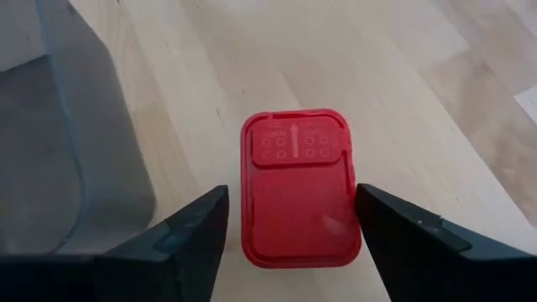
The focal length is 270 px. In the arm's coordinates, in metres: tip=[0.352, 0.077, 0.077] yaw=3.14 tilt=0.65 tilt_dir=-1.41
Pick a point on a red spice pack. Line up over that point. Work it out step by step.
Red spice pack: at (299, 188)
Spot straight below the gripper: (294, 196)
Offset right in the picture ≈ 0.003 m
Offset up in the picture ≈ 0.003 m
Picture right, in the arm's axes = (cos(yaw), sin(yaw)) = (cos(3.14), sin(3.14)) = (-1.000, 0.002)
Picture up, in the arm's axes = (-sin(yaw), cos(yaw)) = (-0.002, -1.000)
Move = offset right × picture right + offset up × picture up = 0.003 × (-1.000, 0.002) + 0.003 × (-0.002, -1.000) = (-0.003, -0.003) m
Goal = tip + move = (0.352, 0.077) + (-0.003, -0.003) = (0.349, 0.074) m
Distance to move = √((-0.003)² + (-0.003)²) = 0.004 m
Already lined up (within 0.02 m)? 0.004 < 0.02, so yes
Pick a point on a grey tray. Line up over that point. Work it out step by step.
Grey tray: at (50, 151)
Spot straight below the gripper: (294, 196)
Offset right in the picture ≈ -0.194 m
Offset up in the picture ≈ 0.045 m
Picture right, in the arm's axes = (cos(yaw), sin(yaw)) = (cos(3.14), sin(3.14)) = (-1.000, 0.002)
Picture up, in the arm's axes = (-sin(yaw), cos(yaw)) = (-0.002, -1.000)
Move = offset right × picture right + offset up × picture up = -0.194 × (-1.000, 0.002) + 0.045 × (-0.002, -1.000) = (0.194, -0.045) m
Goal = tip + move = (0.352, 0.077) + (0.194, -0.045) = (0.546, 0.032) m
Distance to move = √(0.194² + (-0.045)²) = 0.199 m
Already lined up (within 0.02 m)? 0.199 ≥ 0.02, so no
